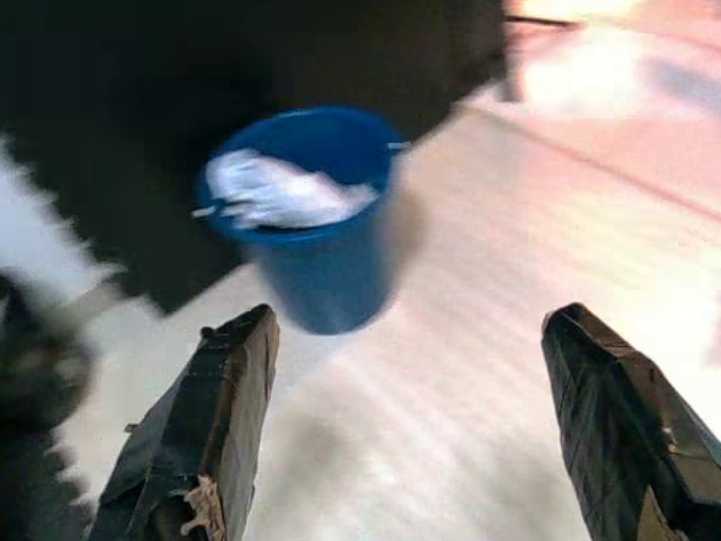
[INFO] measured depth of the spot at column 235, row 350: 8.4 centimetres.
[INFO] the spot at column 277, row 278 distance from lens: 73.5 centimetres.
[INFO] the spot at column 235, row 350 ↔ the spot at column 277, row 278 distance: 65.8 centimetres.
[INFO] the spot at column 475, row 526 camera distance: 65.1 centimetres.
